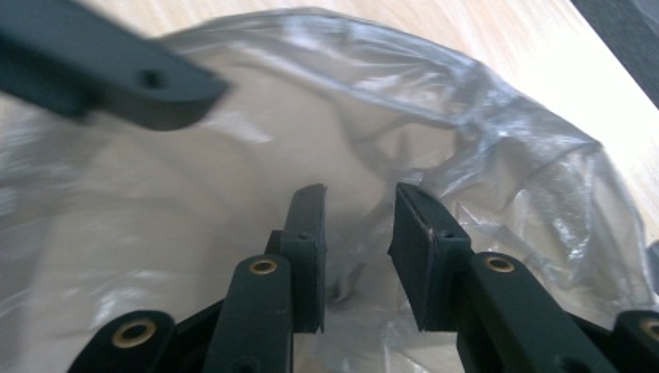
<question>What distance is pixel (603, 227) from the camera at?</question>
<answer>About 248 mm.</answer>
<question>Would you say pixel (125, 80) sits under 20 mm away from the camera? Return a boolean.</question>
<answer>False</answer>
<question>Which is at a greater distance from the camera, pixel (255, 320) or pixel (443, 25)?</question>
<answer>Pixel (443, 25).</answer>
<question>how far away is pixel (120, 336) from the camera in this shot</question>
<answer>About 53 mm.</answer>
